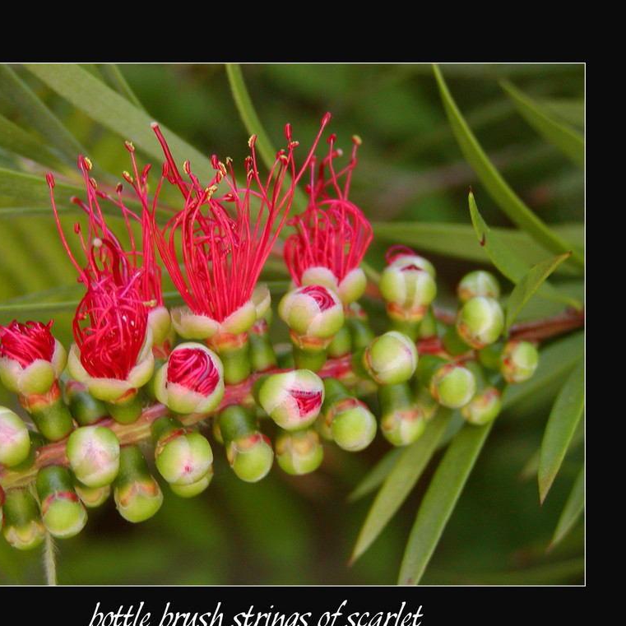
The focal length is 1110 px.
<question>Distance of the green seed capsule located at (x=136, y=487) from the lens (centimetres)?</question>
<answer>11.8 centimetres from the camera.</answer>
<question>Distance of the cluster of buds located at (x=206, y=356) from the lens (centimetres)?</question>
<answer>11.6 centimetres from the camera.</answer>
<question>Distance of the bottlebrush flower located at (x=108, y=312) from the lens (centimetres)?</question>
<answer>11.7 centimetres from the camera.</answer>
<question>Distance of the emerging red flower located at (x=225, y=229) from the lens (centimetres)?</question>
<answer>12.2 centimetres from the camera.</answer>
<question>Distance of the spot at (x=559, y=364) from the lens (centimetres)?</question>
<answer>14.5 centimetres from the camera.</answer>
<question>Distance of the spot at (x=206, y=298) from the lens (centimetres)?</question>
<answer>12.2 centimetres from the camera.</answer>
